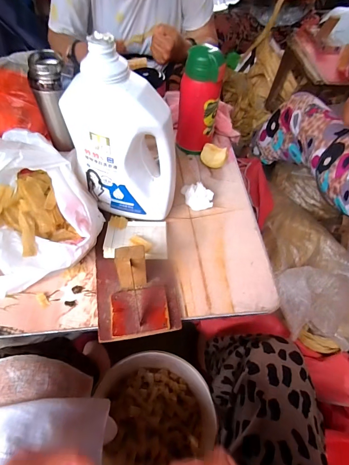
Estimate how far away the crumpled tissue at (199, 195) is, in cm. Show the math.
Opposite edges: (181, 193), (213, 193)
Actual span ≈ 6.2 cm
Span in pixels = 213 - 181 = 32 px
Focal length ≈ 280 px
Depth = focal length × actual span / span in pixels = 280 × 6.2 / 32 = 54.2 cm
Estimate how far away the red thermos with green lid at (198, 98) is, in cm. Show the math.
Opposite edges: (208, 44), (188, 153)
Actual span ≈ 22.0 cm
Span in pixels = √((208 - 188)² + (153 - 44)²) = 111 px
Depth = focal length × actual span / span in pixels = 280 × 22.0 / 111 = 55.5 cm
